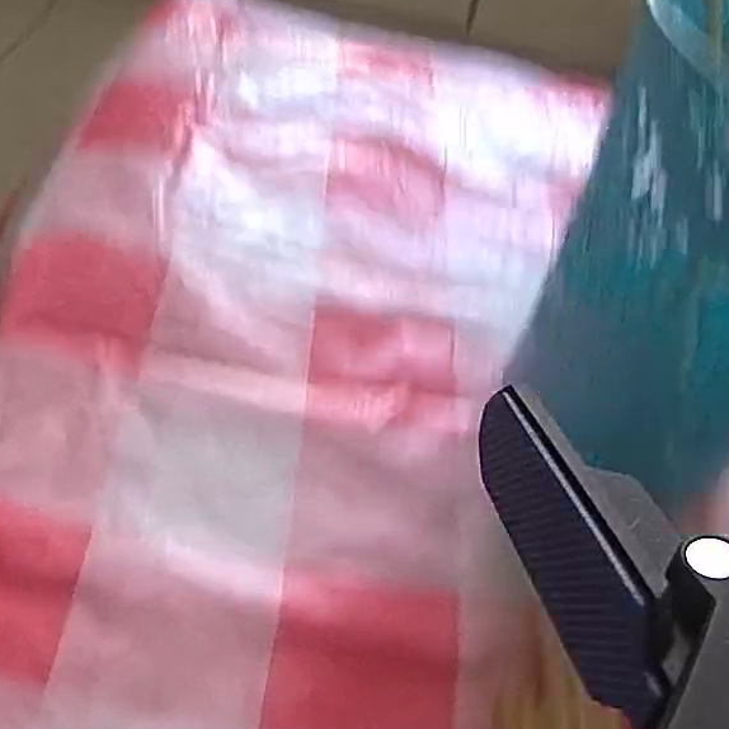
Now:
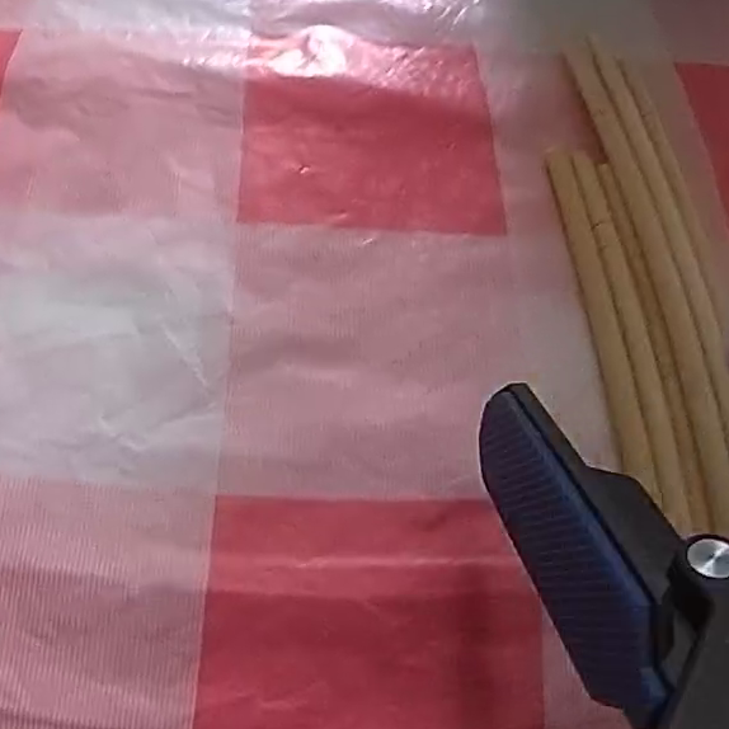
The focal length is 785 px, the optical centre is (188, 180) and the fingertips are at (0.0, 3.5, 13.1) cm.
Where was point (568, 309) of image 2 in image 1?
out of view
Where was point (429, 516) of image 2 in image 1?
out of view
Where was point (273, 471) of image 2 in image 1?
out of view
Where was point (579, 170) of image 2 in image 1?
[521, 710]
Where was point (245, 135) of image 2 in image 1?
[271, 663]
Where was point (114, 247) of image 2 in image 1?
out of view
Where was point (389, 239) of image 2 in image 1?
out of view
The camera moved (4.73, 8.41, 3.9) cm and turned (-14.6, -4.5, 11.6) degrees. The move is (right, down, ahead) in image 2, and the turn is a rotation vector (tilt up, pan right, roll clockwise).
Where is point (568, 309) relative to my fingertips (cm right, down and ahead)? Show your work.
In image 1: out of view, so can't triangulate
Depth by eye ≈ 14.2 cm
Right of the camera ≈ 7.6 cm
Down from the camera ≈ 2.6 cm
Offset = (right, down, depth) - fingertips = (7.6, 2.6, 14.2) - (0.0, 3.5, 13.1) = (7.6, -0.9, 1.1) cm
Between the fingers? no
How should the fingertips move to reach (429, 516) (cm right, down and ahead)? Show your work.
In image 1: out of view, so can't triangulate
Depth by eye ≈ 12.1 cm
Right of the camera ≈ 4.1 cm
Down from the camera ≈ 5.8 cm
Offset = (right, down, depth) - fingertips = (4.1, 5.8, 12.1) - (0.0, 3.5, 13.1) = (4.1, 2.3, -1.0) cm
Between the fingers? no
